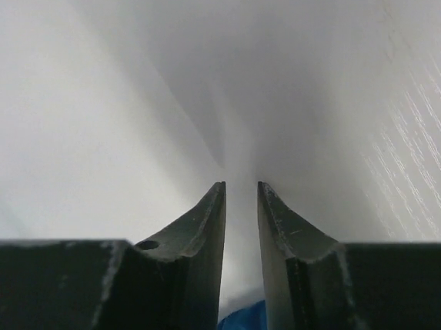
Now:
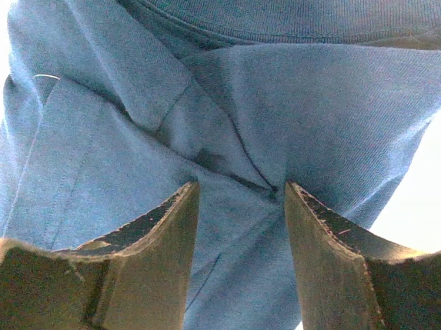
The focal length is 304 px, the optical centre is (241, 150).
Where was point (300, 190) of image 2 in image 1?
on the gripper
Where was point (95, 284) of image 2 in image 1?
on the gripper
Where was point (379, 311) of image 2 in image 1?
on the gripper
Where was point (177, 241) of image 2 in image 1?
on the gripper
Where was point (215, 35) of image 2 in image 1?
out of view
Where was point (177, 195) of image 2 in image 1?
on the gripper
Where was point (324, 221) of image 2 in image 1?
on the gripper
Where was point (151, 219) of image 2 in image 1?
on the gripper
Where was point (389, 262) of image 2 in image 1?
on the gripper
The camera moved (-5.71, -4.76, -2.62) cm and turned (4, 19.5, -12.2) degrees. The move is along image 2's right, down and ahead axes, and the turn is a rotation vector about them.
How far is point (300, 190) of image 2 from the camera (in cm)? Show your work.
Same point in image 1: it moves with the camera, so can't triangulate
Estimated depth ≈ 12.6 cm
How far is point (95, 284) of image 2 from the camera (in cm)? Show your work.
Same point in image 1: it moves with the camera, so can't triangulate
Estimated depth ≈ 5.1 cm
